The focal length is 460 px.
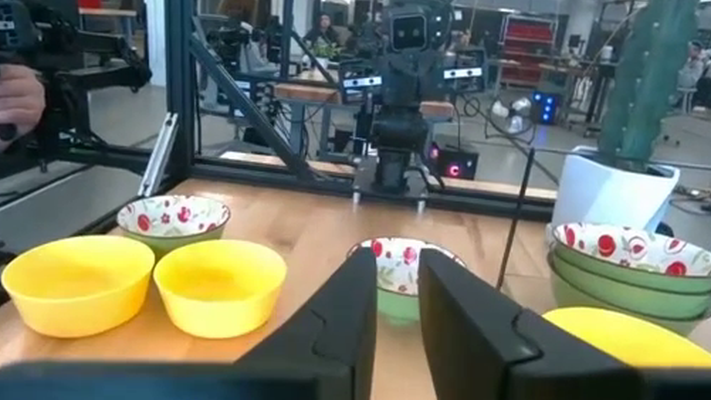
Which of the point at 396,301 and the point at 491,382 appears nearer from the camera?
the point at 491,382

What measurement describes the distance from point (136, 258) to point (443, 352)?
0.443 metres

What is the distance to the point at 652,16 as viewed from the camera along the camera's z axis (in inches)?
20.09

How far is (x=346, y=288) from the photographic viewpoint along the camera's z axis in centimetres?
8.1

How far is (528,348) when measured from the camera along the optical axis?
6.1 centimetres

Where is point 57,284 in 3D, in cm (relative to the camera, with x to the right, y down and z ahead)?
(-28.7, 8.1, 43.4)

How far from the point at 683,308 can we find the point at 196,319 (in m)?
0.380

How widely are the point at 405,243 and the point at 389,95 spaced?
0.203 metres

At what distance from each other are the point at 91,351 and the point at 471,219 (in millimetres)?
556

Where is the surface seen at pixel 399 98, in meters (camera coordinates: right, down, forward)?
(0.058, -0.134, 0.602)

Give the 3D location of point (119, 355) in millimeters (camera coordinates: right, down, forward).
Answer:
(-194, 128, 372)

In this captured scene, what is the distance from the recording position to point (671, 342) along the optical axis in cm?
31.1

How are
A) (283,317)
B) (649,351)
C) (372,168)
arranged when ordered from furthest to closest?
(372,168), (283,317), (649,351)

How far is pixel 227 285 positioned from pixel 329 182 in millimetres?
337

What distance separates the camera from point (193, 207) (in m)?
0.572

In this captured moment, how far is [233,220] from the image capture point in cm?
65.2

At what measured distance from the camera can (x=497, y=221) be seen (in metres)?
0.738

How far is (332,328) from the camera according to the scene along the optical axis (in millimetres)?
65

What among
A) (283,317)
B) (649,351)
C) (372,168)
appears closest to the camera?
(649,351)

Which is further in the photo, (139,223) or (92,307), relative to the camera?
(139,223)

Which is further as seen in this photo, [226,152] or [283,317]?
[226,152]

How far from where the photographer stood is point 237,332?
410mm

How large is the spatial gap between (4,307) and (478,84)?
1.906 feet
